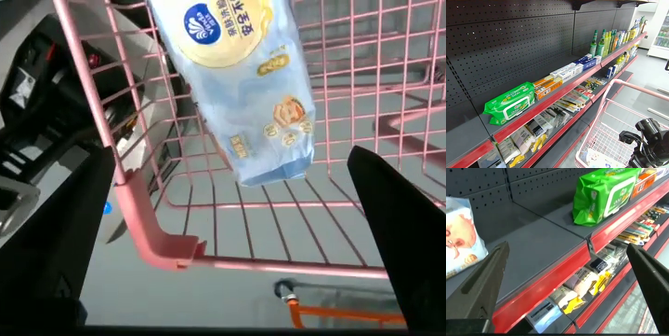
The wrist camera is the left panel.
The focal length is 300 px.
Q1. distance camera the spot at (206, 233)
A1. It's about 111.9cm away.

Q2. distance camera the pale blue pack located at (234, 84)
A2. It's about 20.9cm away.

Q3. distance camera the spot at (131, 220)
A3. It's about 23.3cm away.

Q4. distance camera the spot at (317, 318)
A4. It's about 129.2cm away.

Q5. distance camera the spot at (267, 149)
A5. It's about 22.4cm away.

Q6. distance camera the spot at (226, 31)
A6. It's about 19.8cm away.

